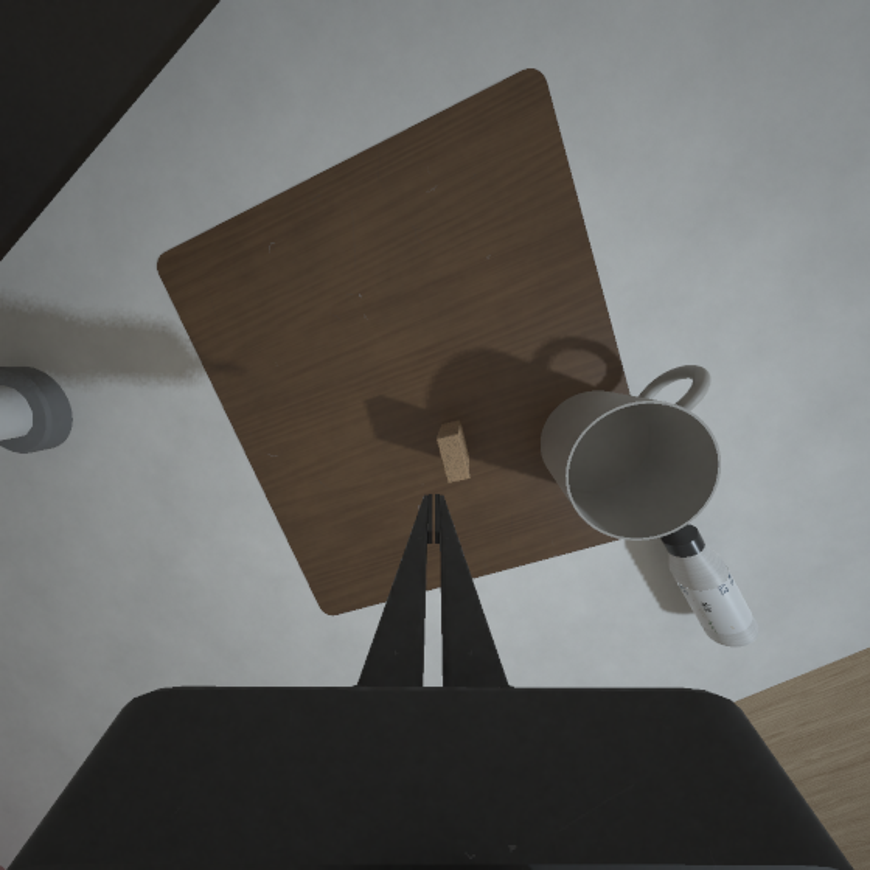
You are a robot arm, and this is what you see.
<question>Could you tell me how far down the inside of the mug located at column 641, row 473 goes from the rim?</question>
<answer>8.5 cm</answer>
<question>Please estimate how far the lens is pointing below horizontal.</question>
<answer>77°</answer>
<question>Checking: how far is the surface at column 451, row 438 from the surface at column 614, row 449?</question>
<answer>15.8 cm</answer>
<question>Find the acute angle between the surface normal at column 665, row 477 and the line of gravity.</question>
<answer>89°</answer>
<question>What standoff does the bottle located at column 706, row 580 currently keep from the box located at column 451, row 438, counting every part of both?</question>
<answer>18.9 cm</answer>
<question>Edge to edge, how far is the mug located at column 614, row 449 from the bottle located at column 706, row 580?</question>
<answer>5.8 cm</answer>
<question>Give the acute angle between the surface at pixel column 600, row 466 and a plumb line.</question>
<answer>90°</answer>
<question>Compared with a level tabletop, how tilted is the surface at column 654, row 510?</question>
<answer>89°</answer>
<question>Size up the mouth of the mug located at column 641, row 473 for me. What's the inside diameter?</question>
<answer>9.5 cm</answer>
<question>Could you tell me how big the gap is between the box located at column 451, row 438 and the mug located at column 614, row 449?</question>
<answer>6.7 cm</answer>
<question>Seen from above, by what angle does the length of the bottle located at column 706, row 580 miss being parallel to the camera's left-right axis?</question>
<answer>58°</answer>
